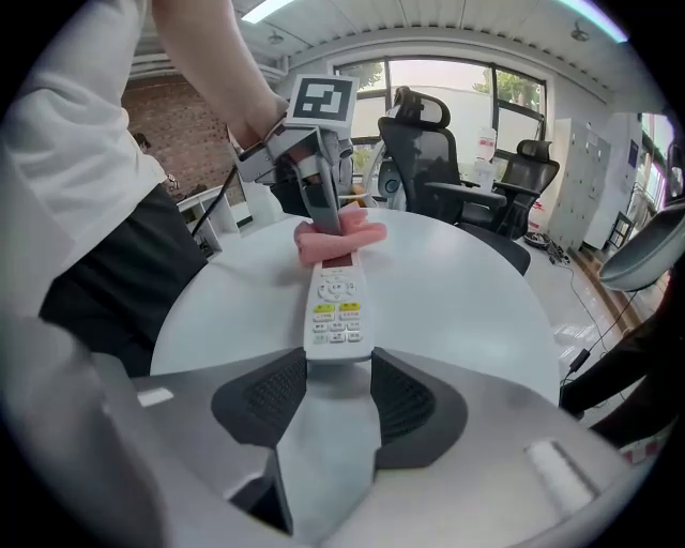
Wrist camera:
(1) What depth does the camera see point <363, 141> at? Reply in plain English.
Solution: About 95.0 inches.
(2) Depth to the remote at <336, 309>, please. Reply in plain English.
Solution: Maybe 4.8 inches.
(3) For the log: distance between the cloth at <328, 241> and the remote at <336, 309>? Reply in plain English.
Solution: My estimate is 3.3 inches.
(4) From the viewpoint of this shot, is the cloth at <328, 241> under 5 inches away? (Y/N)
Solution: N
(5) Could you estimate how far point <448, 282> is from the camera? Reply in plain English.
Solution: Close to 6.5 inches.
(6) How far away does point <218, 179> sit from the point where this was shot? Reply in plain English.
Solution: 76.9 inches or so.
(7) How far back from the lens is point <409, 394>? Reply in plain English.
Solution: The camera is 2.5 inches from point <409, 394>.
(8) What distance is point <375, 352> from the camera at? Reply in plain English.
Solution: 3.8 inches or so.
